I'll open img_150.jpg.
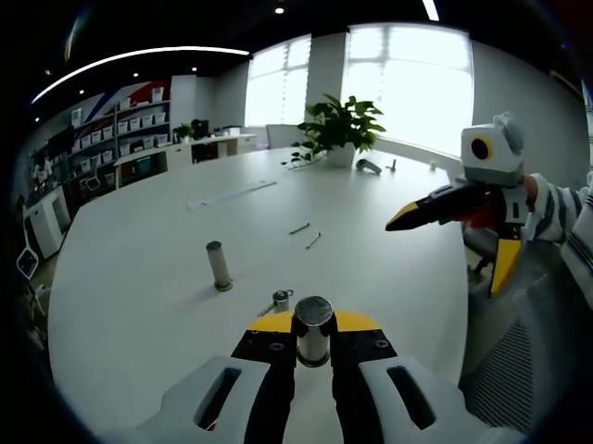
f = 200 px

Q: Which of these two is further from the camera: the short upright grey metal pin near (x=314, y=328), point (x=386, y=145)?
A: Point (x=386, y=145)
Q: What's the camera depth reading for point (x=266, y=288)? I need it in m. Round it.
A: 0.24 m
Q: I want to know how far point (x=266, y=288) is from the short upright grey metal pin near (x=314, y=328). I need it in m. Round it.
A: 0.16 m
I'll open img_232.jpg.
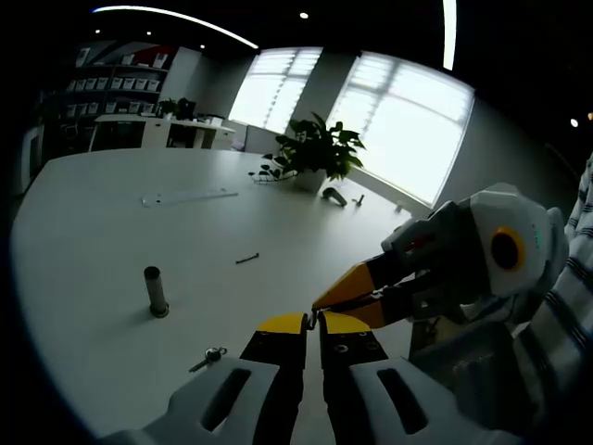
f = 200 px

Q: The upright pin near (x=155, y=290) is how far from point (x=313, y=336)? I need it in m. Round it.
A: 0.21 m
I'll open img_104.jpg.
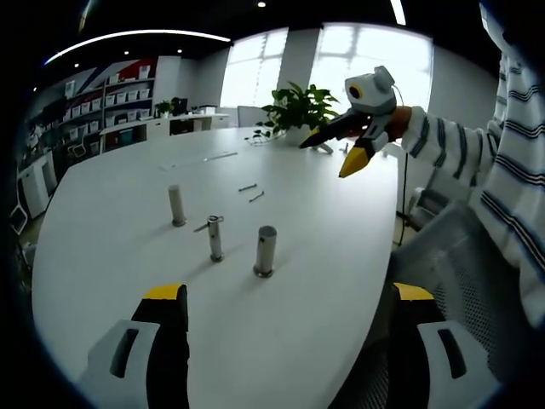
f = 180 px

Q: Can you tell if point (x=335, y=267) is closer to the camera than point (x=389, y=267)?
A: Yes
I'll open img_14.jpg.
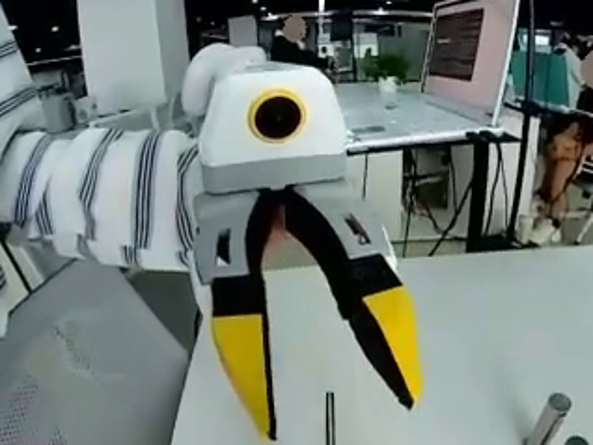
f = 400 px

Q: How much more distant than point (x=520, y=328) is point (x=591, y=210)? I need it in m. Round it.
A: 1.67 m
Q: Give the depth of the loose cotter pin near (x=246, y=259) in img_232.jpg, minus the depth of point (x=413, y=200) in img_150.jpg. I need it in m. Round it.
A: -0.26 m
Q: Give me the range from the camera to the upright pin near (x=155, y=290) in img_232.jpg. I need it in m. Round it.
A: 0.15 m
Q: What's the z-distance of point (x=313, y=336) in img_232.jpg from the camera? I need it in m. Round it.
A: 0.24 m
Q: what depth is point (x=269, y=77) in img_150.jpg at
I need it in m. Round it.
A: 2.94 m
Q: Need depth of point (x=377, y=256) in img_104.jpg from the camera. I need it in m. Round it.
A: 0.27 m
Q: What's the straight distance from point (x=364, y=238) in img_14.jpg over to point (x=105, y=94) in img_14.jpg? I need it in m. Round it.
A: 4.67 m
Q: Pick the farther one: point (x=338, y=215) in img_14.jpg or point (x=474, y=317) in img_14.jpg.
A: Point (x=474, y=317) in img_14.jpg
